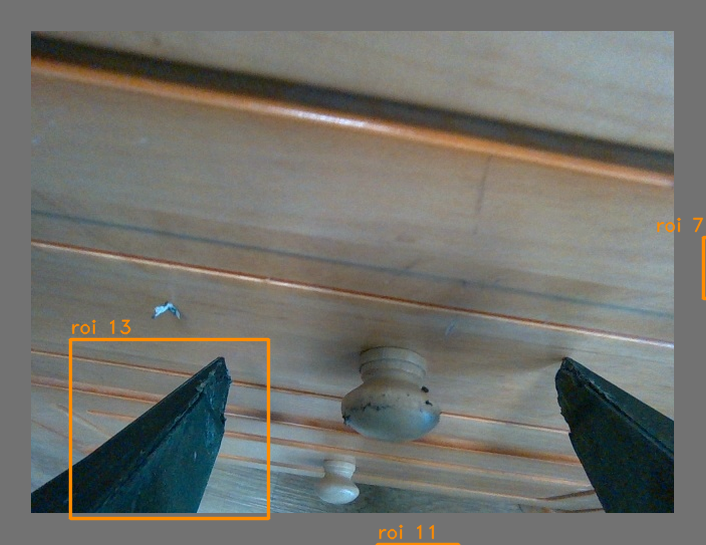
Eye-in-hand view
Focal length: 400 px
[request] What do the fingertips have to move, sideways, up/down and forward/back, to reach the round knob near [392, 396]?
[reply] Right 1 millimetre; down 0 millimetres; back 10 millimetres.
